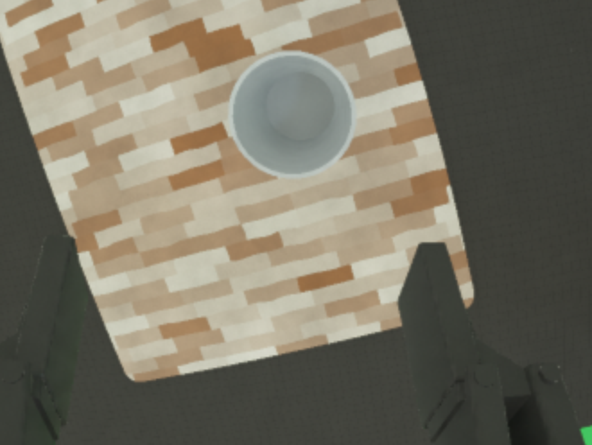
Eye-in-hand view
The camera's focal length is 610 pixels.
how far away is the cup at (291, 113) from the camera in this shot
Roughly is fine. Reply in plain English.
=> The camera sees the cup at (291, 113) at a depth of 465 millimeters.
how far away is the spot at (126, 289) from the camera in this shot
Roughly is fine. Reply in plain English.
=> The spot at (126, 289) appears at a camera distance of 522 millimeters.
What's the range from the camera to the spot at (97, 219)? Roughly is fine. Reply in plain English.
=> The z-distance from the camera to the spot at (97, 219) is 506 millimeters.
